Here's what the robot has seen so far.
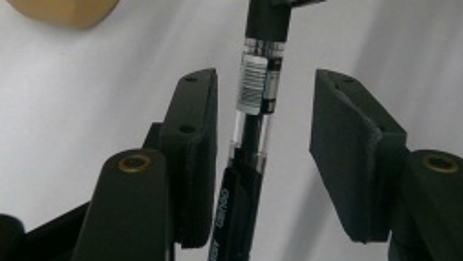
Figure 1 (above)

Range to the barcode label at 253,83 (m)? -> About 0.110 meters from the camera.
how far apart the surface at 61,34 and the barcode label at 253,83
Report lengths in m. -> They're about 0.150 meters apart.
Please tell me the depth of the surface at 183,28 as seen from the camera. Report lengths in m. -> Around 0.214 meters.
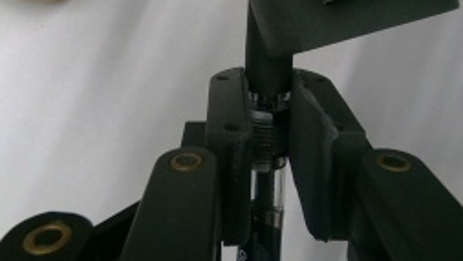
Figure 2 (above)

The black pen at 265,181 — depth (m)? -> I'd say 0.104 meters.
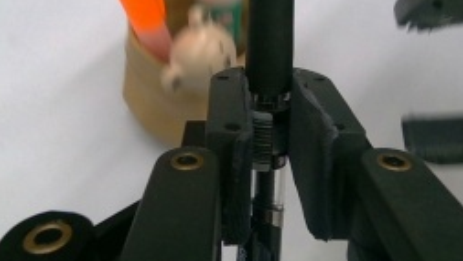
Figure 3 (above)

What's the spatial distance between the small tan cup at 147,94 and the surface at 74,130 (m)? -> I'd say 0.069 meters.
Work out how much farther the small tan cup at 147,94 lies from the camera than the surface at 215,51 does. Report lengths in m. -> by 0.046 meters
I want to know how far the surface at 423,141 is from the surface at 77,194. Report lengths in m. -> Estimated: 0.180 meters.
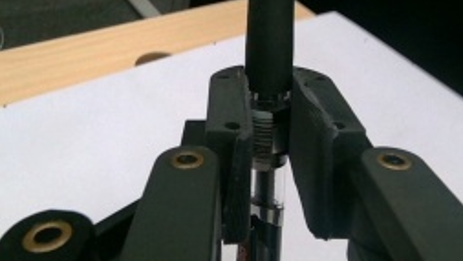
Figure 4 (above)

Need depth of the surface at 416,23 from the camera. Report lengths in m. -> It's about 0.825 meters away.
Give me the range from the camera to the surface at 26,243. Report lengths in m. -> Estimated at 0.061 meters.
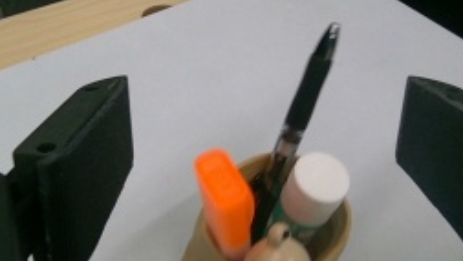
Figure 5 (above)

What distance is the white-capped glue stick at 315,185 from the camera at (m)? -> Its depth is about 0.173 meters.
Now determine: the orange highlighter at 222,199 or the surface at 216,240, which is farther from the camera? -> The surface at 216,240 is the more distant one.
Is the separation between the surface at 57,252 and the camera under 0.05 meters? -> no
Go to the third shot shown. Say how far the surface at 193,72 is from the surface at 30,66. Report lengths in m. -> Around 0.153 meters, point to point.
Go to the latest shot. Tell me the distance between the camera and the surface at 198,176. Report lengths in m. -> Estimated at 0.149 meters.
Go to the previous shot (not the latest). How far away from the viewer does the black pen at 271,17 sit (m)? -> I'd say 0.102 meters.
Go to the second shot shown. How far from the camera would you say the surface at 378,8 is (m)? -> Depth: 0.075 meters.
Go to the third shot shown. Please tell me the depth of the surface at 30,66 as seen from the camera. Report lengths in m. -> Roughly 0.255 meters.
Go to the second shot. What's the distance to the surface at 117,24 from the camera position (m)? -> The surface at 117,24 sits about 0.192 meters away.
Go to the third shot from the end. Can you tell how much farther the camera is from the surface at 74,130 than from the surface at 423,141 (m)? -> By about 0.099 meters.
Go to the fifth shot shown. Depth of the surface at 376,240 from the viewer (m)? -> Depth: 0.277 meters.
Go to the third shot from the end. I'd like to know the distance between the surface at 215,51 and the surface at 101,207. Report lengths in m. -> It's about 0.122 meters.
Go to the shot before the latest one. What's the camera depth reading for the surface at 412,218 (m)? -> That's 0.061 meters.
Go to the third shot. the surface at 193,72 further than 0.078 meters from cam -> yes
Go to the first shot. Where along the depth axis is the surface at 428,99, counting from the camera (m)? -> It's 0.205 meters away.
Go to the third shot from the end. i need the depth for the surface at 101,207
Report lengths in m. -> Estimated at 0.226 meters.
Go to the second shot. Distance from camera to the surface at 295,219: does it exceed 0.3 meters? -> no
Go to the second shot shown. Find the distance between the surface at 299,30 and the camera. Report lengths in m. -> Estimated at 0.074 meters.
